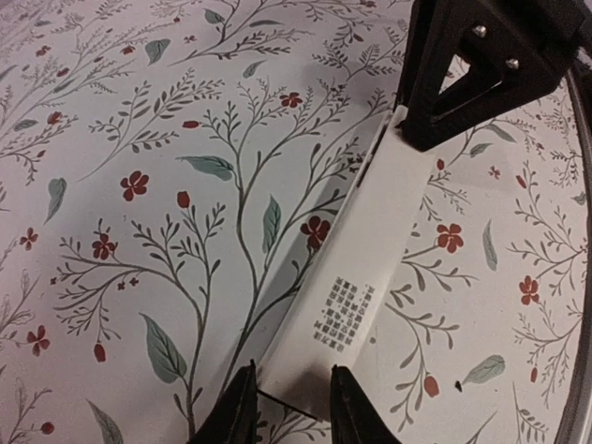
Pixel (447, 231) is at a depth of 0.159 meters.
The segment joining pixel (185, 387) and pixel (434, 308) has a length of 0.118 meters.
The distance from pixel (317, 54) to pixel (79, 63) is 0.186 meters.
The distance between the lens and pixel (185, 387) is 0.114 meters.
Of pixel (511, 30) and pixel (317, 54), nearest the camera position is pixel (511, 30).
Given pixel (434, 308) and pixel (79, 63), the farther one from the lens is pixel (79, 63).
